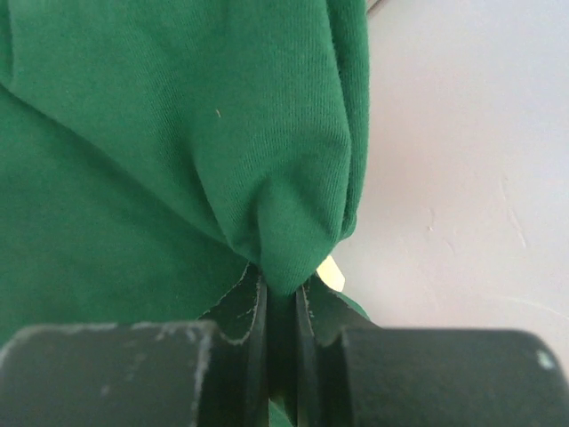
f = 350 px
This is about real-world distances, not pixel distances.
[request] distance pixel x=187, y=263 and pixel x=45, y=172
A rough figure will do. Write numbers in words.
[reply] seventy-nine millimetres
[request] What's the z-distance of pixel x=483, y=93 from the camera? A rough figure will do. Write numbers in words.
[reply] two hundred sixty-five millimetres
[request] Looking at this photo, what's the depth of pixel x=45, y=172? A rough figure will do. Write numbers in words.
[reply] one hundred sixty-one millimetres
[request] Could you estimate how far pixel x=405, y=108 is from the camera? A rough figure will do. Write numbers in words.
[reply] three hundred twelve millimetres
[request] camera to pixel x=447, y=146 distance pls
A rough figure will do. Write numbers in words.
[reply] two hundred ninety-nine millimetres
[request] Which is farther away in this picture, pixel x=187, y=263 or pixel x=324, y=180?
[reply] pixel x=187, y=263
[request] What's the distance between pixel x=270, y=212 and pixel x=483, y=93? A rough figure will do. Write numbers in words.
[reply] two hundred thirty-seven millimetres
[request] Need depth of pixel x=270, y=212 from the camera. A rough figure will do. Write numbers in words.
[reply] one hundred fifteen millimetres
